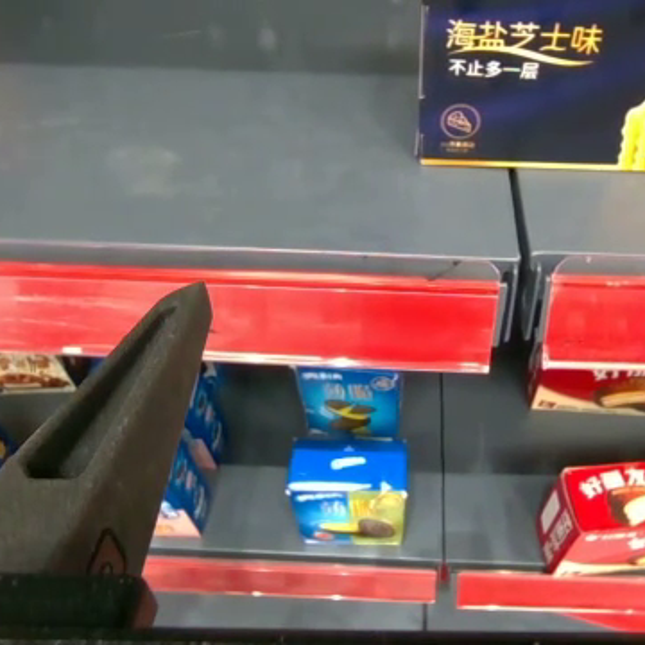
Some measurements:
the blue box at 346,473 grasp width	3.8 inches
